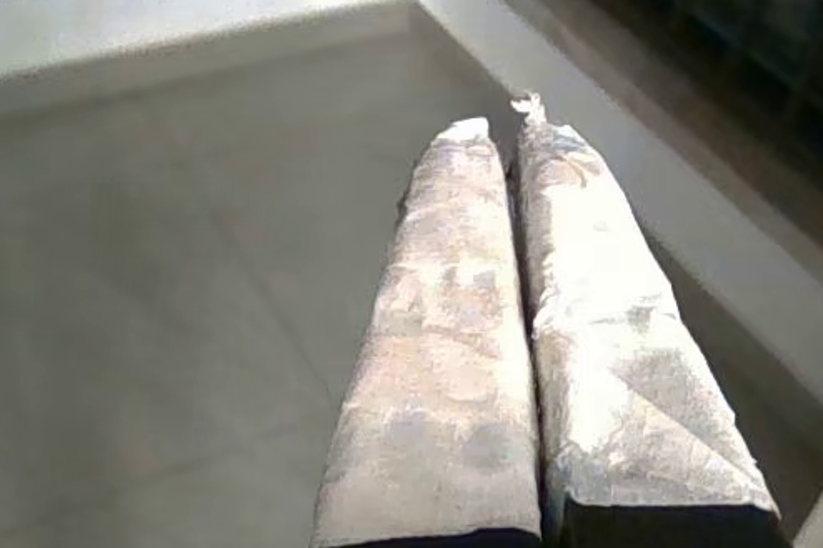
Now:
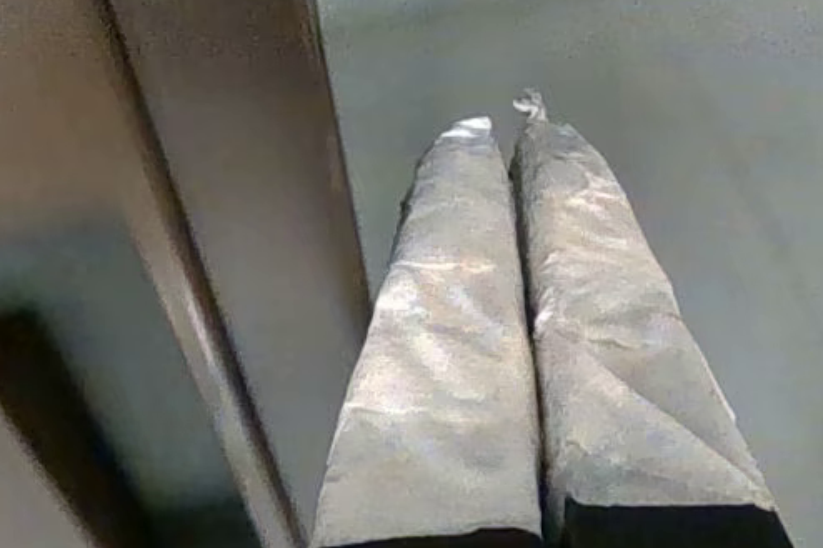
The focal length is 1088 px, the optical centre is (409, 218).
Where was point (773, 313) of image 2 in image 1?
[291, 389]
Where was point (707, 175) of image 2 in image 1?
[221, 268]
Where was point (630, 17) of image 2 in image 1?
[139, 125]
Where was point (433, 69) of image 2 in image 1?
out of view
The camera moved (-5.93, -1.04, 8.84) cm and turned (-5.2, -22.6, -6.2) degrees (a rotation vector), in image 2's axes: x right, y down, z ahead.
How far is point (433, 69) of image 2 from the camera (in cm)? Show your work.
Match in image 1: out of view, so can't triangulate
Depth ≈ 187.5 cm
